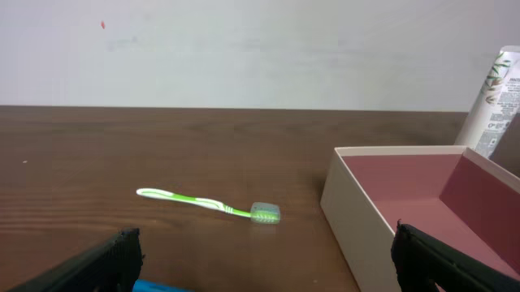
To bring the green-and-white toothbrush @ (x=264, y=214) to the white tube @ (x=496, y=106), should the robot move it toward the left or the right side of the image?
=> Right.
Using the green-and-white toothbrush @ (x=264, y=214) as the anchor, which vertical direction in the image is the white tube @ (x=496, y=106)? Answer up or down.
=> Up.
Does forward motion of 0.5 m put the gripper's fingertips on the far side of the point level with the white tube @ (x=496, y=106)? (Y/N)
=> Y.
